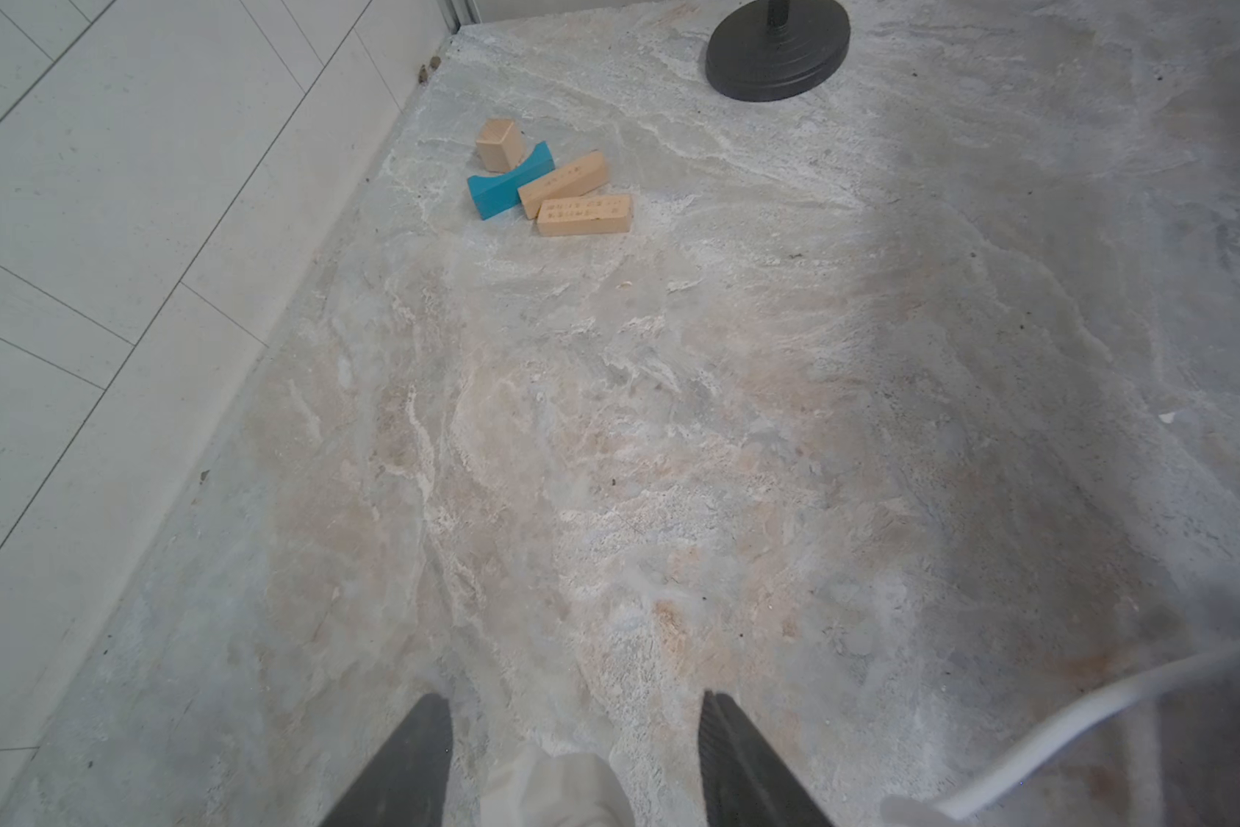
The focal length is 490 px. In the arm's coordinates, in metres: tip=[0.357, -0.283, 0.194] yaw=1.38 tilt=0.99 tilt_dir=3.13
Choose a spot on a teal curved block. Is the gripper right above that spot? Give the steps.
Teal curved block: pixel (492, 190)
Going straight down, the gripper lands at: (675, 708)
Error right in the image ≈ -0.115 m
Error up in the image ≈ 0.364 m
Image right, in the arm's axes = (cos(yaw), sin(yaw)) = (cos(1.38), sin(1.38)) = (0.190, 0.982)
Image up, in the arm's axes = (-sin(yaw), cos(yaw)) = (-0.982, 0.190)
Move = error right × image right + error up × image up = -0.115 × (0.190, 0.982) + 0.364 × (-0.982, 0.190) = (-0.379, -0.044) m
Goal = tip + move = (0.357, -0.283) + (-0.379, -0.044) = (-0.022, -0.327) m
Length of the move = √((-0.379)² + (-0.044)²) = 0.382 m
Lined up (within 0.02 m)? 0.382 ≥ 0.02, so no
